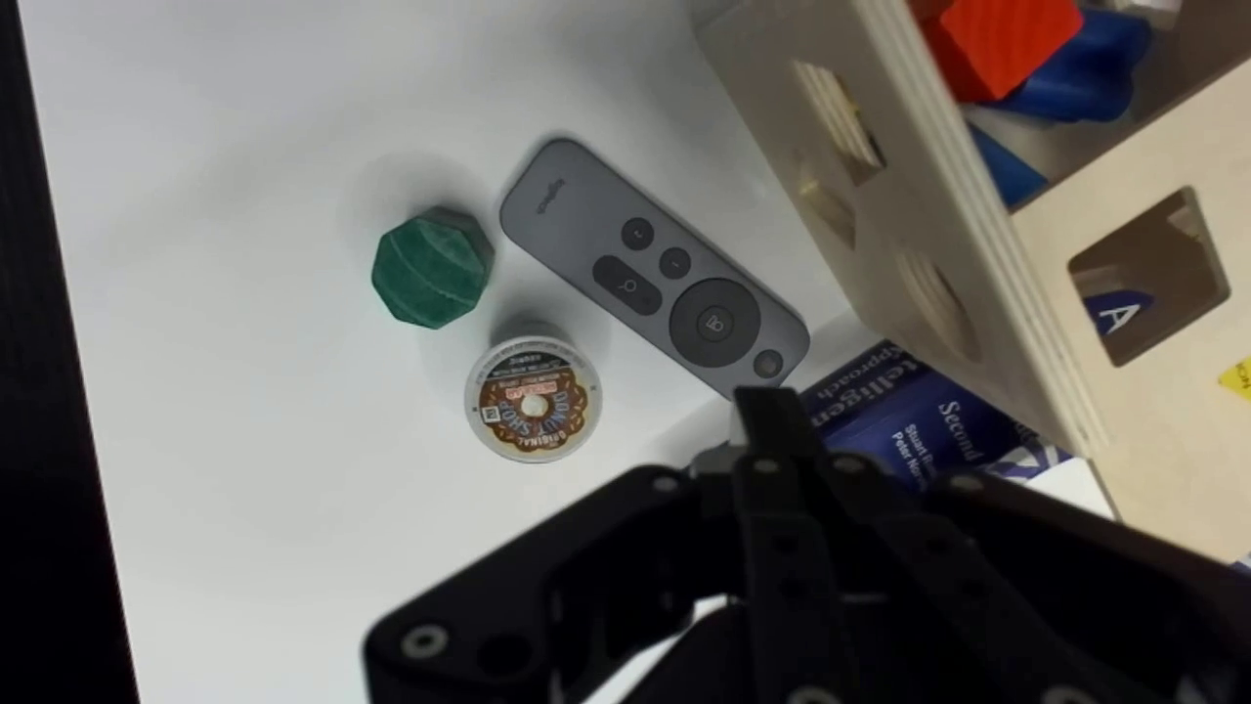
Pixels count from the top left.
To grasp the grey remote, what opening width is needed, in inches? 1.8 inches.
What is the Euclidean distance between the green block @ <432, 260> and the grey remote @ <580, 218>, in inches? 2.5 inches.
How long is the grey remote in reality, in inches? 5.5 inches.
